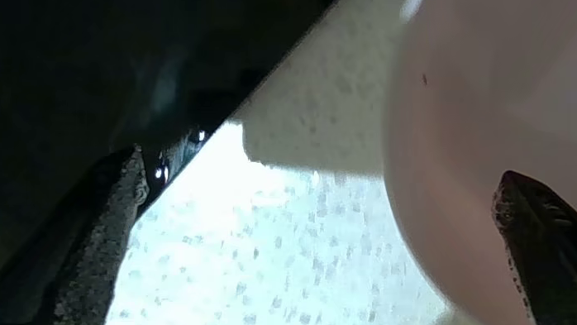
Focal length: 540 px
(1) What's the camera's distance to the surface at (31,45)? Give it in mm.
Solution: 154 millimetres
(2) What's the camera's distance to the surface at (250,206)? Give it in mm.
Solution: 170 millimetres
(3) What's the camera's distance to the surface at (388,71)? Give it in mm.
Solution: 152 millimetres
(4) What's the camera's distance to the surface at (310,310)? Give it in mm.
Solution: 179 millimetres
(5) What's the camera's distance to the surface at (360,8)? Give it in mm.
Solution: 147 millimetres
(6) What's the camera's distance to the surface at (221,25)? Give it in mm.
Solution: 148 millimetres
